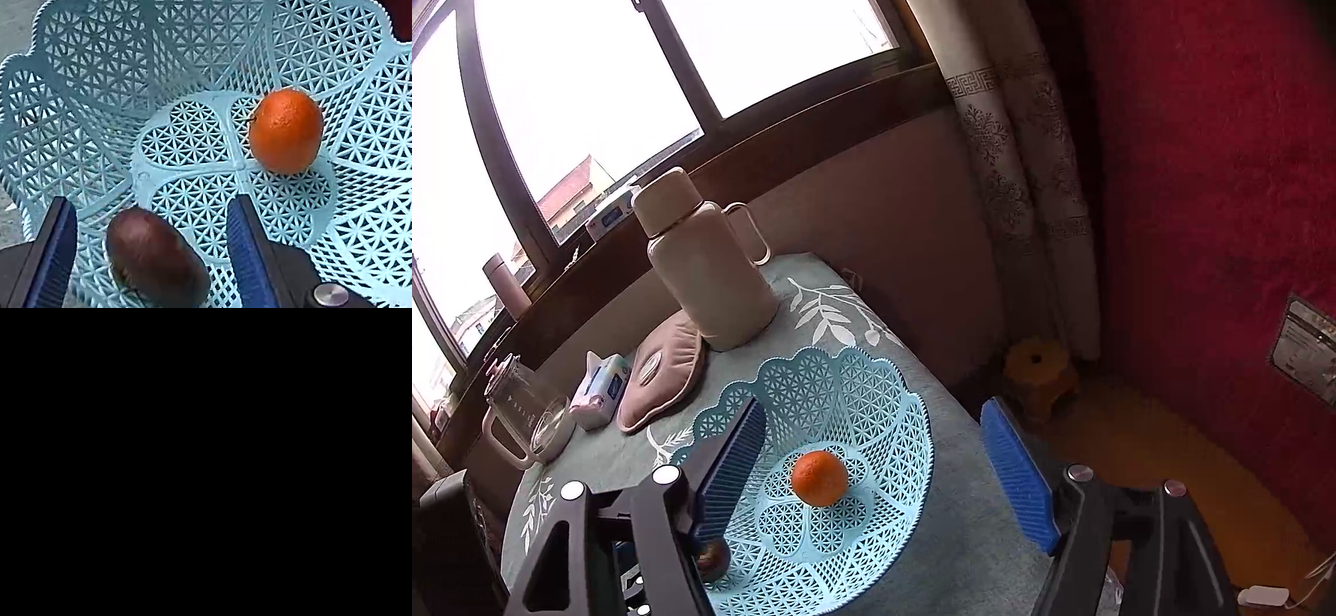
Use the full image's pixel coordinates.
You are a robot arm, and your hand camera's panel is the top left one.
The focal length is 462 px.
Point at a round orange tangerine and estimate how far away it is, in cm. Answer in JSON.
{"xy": [286, 131], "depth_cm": 19.5}
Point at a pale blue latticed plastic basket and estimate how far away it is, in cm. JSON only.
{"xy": [381, 61], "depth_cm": 23.5}
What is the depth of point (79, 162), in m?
0.197
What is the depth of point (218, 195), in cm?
20.8
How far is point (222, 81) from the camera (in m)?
0.261
